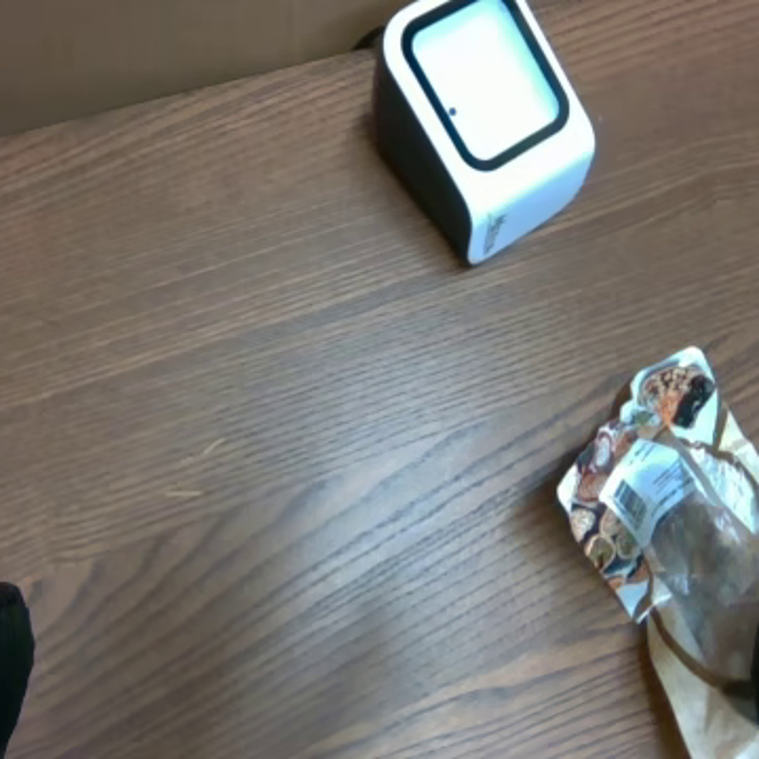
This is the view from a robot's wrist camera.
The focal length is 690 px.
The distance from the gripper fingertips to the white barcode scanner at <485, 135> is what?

307 millimetres

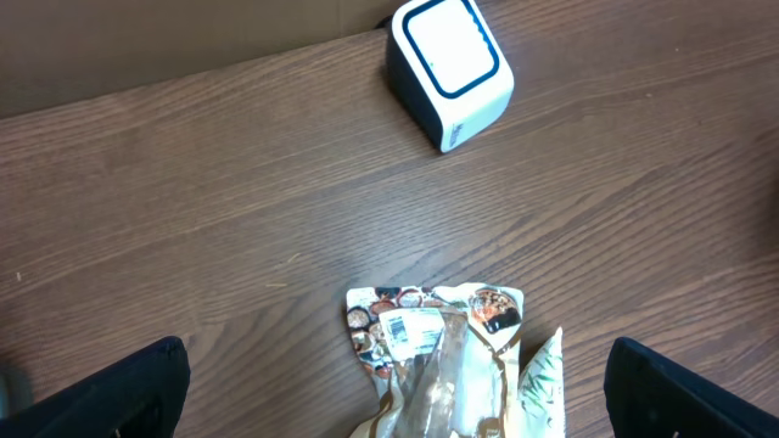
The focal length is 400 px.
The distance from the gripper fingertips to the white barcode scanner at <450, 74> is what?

308 millimetres

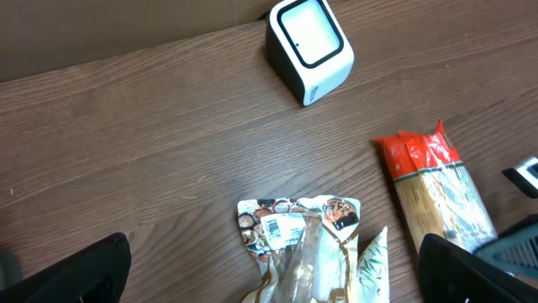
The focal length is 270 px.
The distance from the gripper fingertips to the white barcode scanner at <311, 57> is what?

304 millimetres

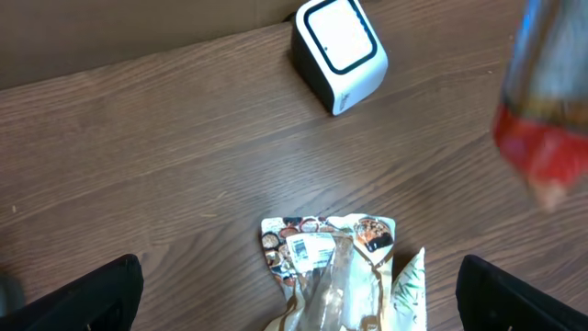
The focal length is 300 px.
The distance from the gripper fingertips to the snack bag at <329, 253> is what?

229 millimetres

